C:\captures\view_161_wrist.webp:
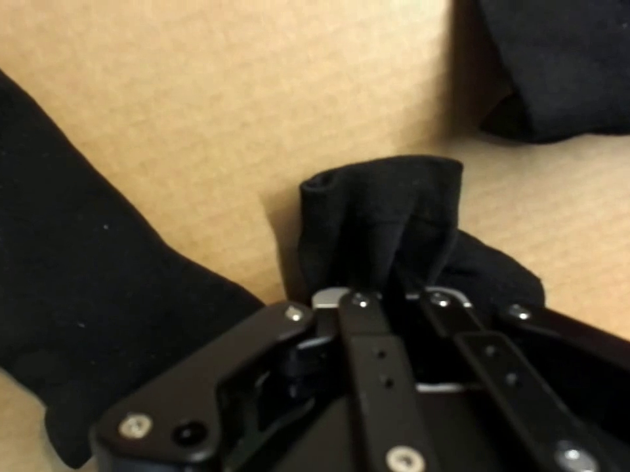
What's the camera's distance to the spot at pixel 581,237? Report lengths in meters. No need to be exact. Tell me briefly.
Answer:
Roughly 0.19 m.
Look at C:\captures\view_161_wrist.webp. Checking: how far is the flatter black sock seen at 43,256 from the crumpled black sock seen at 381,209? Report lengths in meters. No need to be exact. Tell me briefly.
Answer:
Around 0.11 m, point to point.
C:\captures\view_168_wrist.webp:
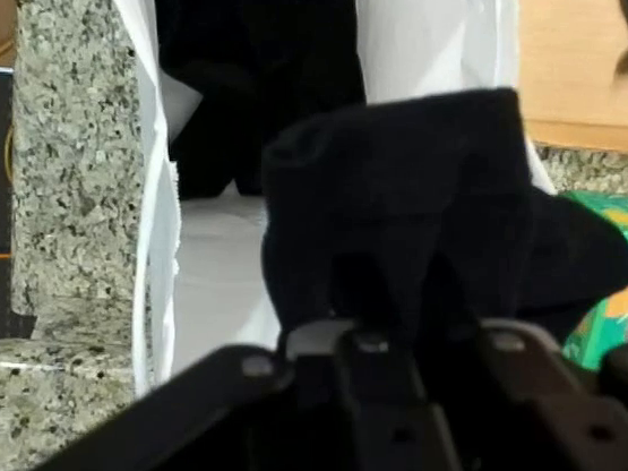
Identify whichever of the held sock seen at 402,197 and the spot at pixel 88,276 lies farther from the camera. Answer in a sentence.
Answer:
The spot at pixel 88,276, it's more distant.
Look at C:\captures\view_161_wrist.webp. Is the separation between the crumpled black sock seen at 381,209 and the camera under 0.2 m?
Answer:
Yes
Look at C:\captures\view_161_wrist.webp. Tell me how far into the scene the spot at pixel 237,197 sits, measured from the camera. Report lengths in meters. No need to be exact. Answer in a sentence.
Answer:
It's 0.17 m away.
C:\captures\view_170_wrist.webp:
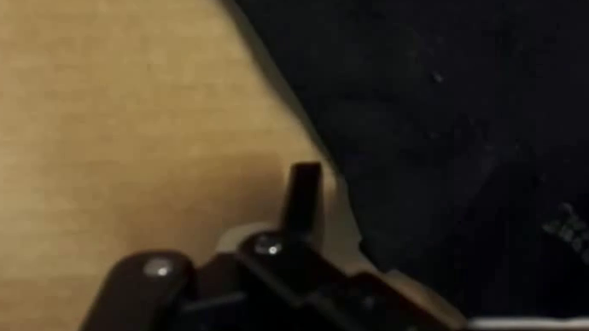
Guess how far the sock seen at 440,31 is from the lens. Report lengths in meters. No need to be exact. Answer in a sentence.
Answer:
The sock seen at 440,31 sits about 0.15 m away.
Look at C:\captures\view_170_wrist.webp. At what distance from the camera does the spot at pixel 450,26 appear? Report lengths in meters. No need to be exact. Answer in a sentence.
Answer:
The camera is 0.15 m from the spot at pixel 450,26.
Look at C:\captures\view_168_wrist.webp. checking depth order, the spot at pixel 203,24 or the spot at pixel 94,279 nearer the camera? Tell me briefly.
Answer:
Looks like the spot at pixel 203,24.
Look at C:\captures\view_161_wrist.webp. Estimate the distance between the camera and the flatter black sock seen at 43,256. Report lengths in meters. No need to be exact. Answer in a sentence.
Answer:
Its depth is about 0.16 m.
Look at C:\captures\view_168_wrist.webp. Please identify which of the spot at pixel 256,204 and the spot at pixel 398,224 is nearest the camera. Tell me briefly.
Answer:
The spot at pixel 398,224, it seems.
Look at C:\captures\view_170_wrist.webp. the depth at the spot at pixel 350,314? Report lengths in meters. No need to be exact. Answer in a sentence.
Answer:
It's 0.09 m away.
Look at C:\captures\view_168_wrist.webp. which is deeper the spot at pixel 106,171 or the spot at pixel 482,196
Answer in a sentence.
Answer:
The spot at pixel 106,171 is the farther one.
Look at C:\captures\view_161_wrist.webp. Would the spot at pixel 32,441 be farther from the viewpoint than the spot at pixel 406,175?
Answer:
Yes
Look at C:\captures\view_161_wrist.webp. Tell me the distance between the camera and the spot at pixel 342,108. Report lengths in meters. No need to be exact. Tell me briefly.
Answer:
0.17 m or so.
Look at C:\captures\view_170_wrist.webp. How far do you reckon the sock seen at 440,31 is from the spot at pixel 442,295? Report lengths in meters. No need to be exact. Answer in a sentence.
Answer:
My estimate is 0.07 m.
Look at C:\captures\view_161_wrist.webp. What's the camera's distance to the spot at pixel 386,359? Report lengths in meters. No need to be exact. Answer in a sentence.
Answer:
It's roughly 0.10 m from the lens.
